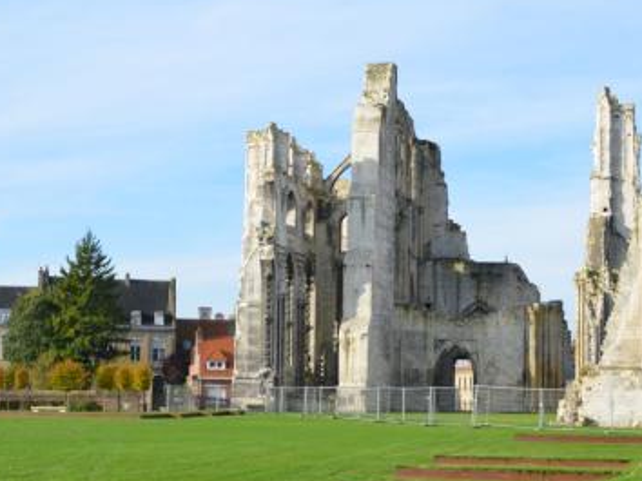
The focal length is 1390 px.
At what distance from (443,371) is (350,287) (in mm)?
9783

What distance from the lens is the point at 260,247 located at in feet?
209

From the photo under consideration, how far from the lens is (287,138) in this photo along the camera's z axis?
67.4 metres

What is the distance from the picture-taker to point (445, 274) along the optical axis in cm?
7369

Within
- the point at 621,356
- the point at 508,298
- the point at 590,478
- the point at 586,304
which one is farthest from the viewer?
the point at 508,298

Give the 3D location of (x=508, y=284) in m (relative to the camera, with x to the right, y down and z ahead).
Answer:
(9.80, 2.27, 72.15)

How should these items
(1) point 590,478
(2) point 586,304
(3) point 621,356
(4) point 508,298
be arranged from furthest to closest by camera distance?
(4) point 508,298, (2) point 586,304, (3) point 621,356, (1) point 590,478

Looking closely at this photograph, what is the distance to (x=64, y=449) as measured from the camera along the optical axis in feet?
97.6

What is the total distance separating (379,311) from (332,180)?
12.7m

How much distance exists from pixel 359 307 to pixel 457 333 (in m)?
7.22

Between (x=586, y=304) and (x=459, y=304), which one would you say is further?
(x=459, y=304)

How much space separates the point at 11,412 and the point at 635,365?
24515 millimetres

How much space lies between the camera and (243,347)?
64.3 metres

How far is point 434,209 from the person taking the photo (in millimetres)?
75670

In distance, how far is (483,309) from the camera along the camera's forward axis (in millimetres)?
72407

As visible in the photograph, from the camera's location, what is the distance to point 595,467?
75.1 feet

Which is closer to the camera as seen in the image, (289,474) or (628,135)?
(289,474)

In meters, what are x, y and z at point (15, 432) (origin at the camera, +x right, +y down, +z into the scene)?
(-8.13, 5.13, 37.25)

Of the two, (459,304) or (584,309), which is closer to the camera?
(584,309)

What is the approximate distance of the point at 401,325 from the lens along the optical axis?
67.2 metres

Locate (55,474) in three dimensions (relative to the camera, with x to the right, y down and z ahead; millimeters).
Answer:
(-4310, 3800, 22641)

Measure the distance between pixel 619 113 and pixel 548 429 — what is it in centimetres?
2898

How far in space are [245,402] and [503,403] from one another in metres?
12.1
